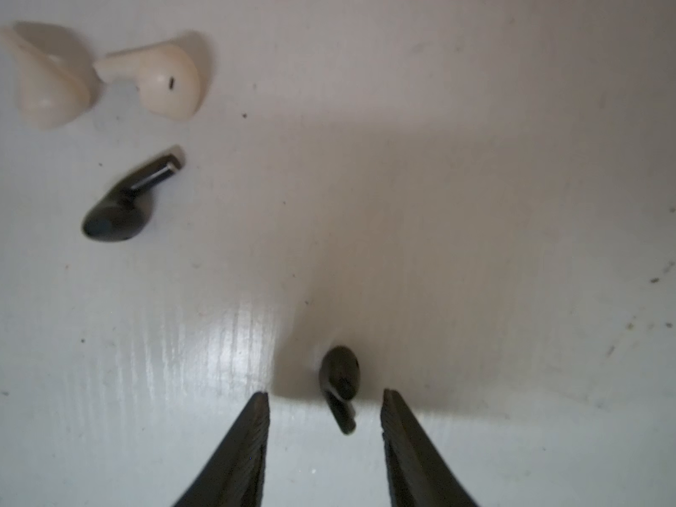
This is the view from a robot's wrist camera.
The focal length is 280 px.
<question>What distance is the spot at pixel x=235, y=113 from the camera at (cm)? Reply in plain English.</question>
<answer>Relative to the camera, the spot at pixel x=235, y=113 sits at a depth of 8.3cm.</answer>
<question>Depth estimate for the spot at pixel x=559, y=374, please. Report lengths in cm. Reply in plain English.</question>
<answer>The spot at pixel x=559, y=374 is at a depth of 10.5cm.</answer>
<question>Please report the distance between the lens and the spot at pixel x=348, y=410. Report lengths in cm. Reply in plain English.</question>
<answer>The spot at pixel x=348, y=410 has a depth from the camera of 10.4cm.</answer>
<question>I want to know how far the spot at pixel x=5, y=299 is from the camera. Report lengths in cm. Reply in plain English.</question>
<answer>The distance between the camera and the spot at pixel x=5, y=299 comes out to 9.2cm.</answer>
<question>Let me know the depth of the spot at pixel x=94, y=445. Report lengths in cm. Reply in plain English.</question>
<answer>The z-distance from the camera to the spot at pixel x=94, y=445 is 10.5cm.</answer>
<question>How far away does the spot at pixel x=391, y=289 sit from the point where this was shot (cm)? Reply in plain English.</question>
<answer>The distance from the camera to the spot at pixel x=391, y=289 is 9.7cm.</answer>
